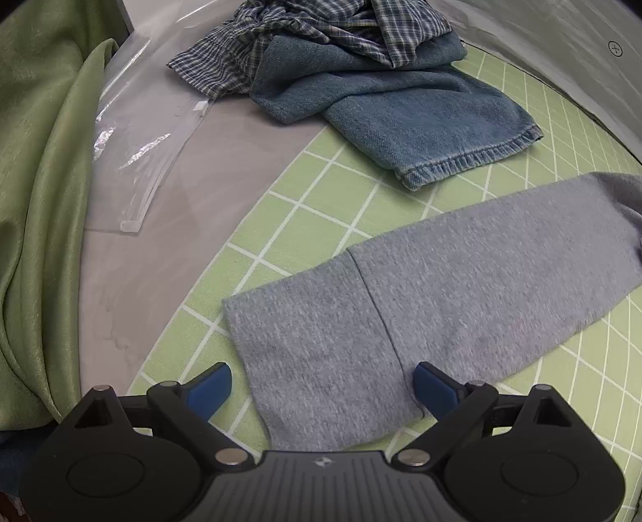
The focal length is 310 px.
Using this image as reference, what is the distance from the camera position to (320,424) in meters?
0.133

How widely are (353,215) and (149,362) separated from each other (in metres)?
0.153

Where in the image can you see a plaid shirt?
[323, 30]

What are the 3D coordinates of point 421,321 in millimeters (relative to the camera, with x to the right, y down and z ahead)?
(55, 32, 161)

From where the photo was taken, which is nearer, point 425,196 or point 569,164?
point 425,196

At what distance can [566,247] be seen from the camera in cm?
19.8

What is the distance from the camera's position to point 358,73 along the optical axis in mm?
242

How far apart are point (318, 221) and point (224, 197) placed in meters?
0.067

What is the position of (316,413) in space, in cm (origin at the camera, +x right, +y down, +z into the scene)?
(-0.2, 7.3, 13.6)

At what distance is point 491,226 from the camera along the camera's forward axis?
0.197 metres

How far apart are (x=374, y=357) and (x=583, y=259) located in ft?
0.693

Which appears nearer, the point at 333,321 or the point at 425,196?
the point at 333,321

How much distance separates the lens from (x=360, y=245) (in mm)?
179

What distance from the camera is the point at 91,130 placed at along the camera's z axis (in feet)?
0.632

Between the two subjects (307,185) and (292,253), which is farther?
(307,185)

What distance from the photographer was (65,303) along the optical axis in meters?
0.147

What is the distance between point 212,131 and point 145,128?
67 millimetres

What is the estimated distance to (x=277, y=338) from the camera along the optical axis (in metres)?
0.152

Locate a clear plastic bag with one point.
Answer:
(144, 137)
